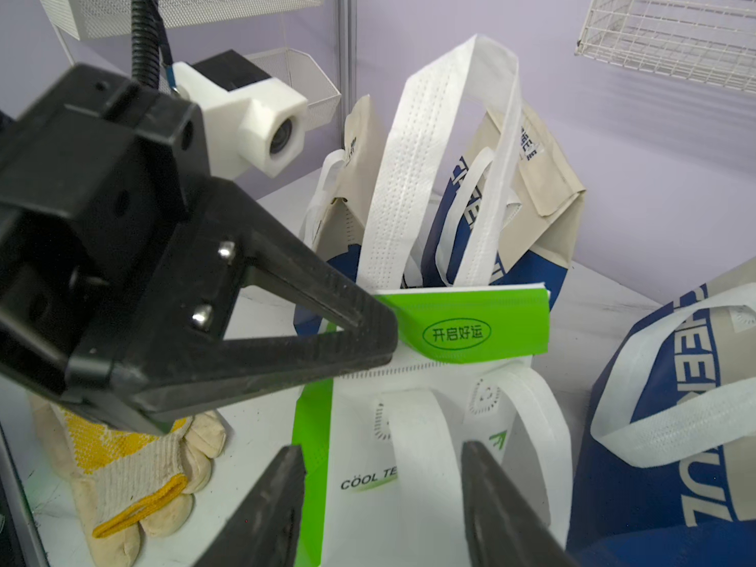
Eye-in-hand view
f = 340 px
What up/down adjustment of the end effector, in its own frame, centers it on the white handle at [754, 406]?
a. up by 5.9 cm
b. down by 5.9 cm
b
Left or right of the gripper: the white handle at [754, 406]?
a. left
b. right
b
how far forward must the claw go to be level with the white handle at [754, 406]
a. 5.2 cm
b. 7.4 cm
b
